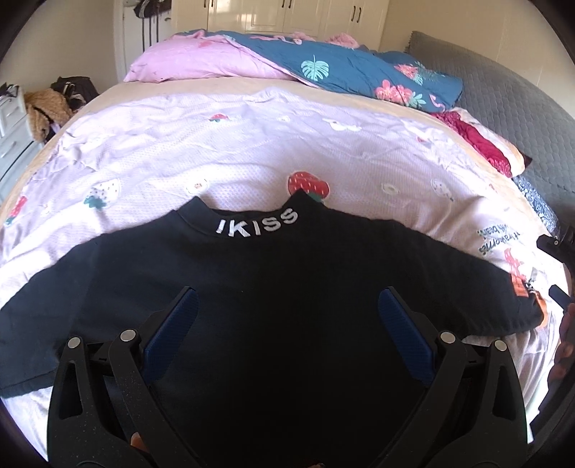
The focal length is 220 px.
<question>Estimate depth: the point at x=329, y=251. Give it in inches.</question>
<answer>8.9 in</answer>
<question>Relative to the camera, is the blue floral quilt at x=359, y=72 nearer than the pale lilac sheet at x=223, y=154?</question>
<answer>No</answer>
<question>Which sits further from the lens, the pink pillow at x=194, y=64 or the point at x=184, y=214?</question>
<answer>The pink pillow at x=194, y=64</answer>
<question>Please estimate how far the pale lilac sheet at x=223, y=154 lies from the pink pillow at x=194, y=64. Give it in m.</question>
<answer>0.773 m</answer>
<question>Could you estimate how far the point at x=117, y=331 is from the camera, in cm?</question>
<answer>13.7 cm</answer>
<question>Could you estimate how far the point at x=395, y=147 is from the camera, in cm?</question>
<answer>42.6 cm</answer>
